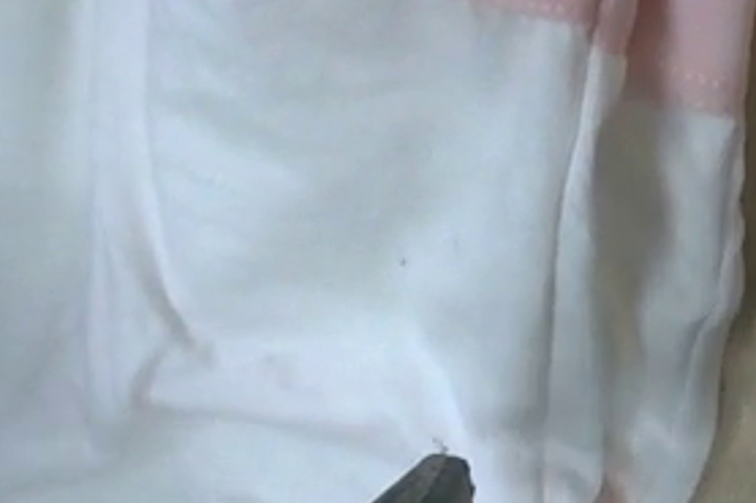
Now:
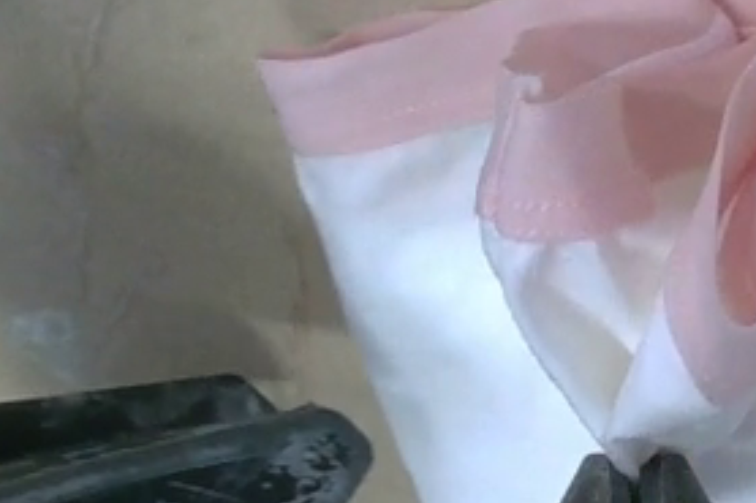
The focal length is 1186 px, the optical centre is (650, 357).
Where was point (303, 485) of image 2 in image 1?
moved
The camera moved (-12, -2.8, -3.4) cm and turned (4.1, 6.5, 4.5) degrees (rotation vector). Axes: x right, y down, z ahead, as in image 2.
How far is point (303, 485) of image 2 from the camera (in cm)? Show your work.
In image 1: it moved, so can't triangulate
Depth by eye ≈ 17.3 cm
